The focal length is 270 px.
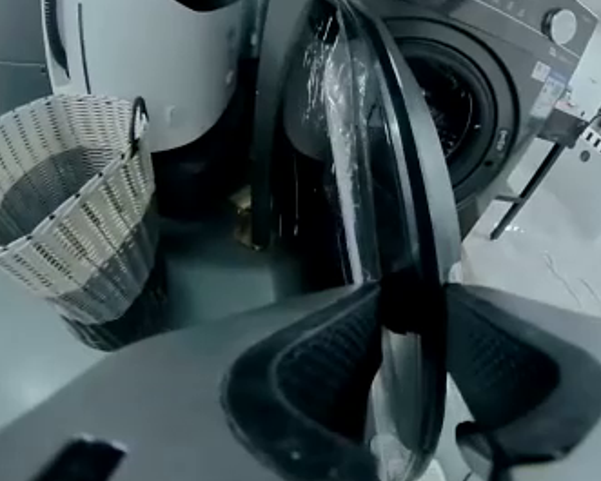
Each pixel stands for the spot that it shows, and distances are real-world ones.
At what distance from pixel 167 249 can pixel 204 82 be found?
1.520 ft

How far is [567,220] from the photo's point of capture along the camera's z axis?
1509mm

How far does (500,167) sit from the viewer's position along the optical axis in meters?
0.486

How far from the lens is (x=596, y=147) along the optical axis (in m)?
1.230

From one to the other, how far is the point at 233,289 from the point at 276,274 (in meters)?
0.120

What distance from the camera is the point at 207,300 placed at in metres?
0.761

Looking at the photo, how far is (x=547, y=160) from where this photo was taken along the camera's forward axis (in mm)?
869

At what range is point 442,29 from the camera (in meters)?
0.299

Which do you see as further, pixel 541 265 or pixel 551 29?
pixel 541 265

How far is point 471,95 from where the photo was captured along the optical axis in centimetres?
39.2

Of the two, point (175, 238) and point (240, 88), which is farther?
point (240, 88)

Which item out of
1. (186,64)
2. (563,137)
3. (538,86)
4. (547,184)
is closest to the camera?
(538,86)

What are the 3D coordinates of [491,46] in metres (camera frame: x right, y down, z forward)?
(0.291, -0.306, 0.289)

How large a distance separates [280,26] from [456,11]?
28.5cm

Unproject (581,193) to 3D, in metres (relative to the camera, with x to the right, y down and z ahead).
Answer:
(2.193, -0.217, 1.428)

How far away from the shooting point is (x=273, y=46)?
1.276 ft

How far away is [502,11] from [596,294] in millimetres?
1910

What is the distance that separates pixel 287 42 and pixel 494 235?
4.946ft

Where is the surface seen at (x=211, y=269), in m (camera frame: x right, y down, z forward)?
(-0.241, 0.083, 0.808)

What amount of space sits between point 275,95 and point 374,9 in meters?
0.228

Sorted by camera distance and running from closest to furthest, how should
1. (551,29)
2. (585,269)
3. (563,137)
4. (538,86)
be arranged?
(551,29)
(538,86)
(563,137)
(585,269)

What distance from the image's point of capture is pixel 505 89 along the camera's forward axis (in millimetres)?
348

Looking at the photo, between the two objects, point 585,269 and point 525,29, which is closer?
point 525,29
